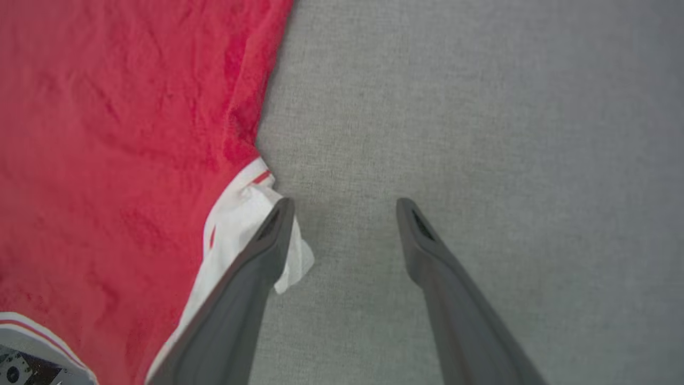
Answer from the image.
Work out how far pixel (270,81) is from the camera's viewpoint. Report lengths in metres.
0.18 metres
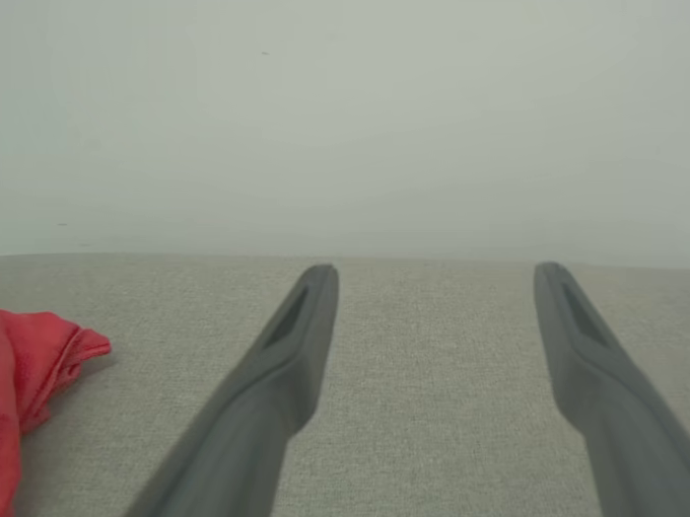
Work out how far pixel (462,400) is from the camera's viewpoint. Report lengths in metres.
0.31 metres
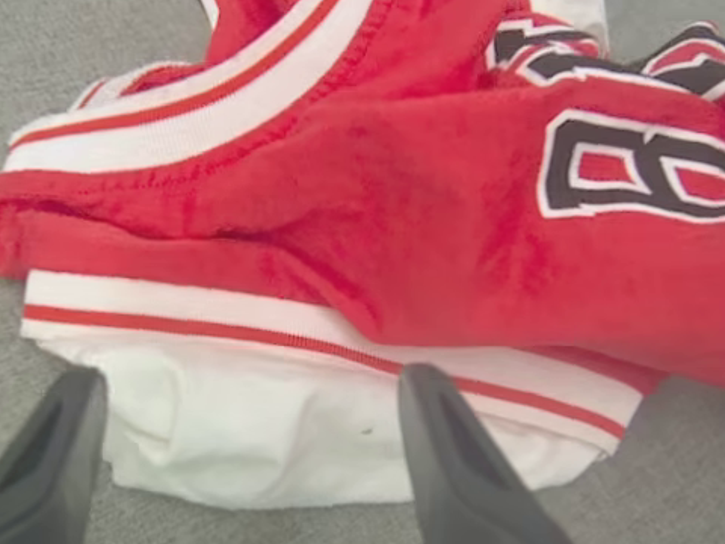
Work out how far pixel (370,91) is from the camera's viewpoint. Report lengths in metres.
0.19 metres
